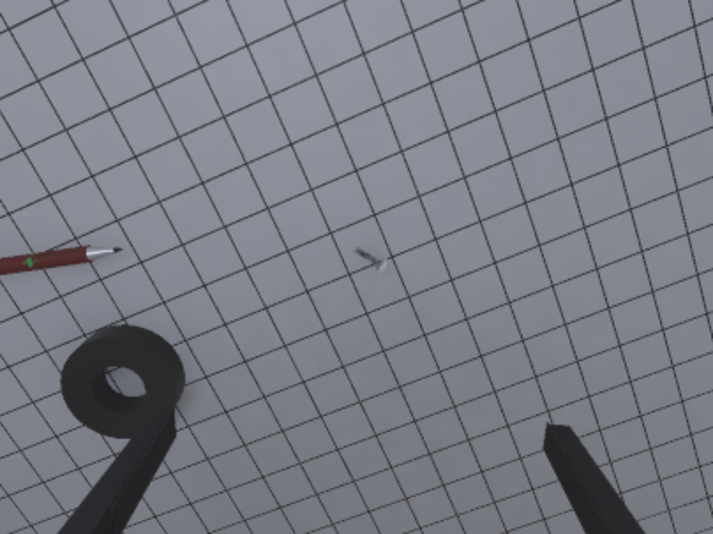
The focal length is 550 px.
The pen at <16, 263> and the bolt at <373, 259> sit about 20.6 centimetres from each other.
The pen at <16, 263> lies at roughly 31.4 centimetres from the camera.
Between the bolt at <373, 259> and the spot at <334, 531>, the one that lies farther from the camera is the spot at <334, 531>.
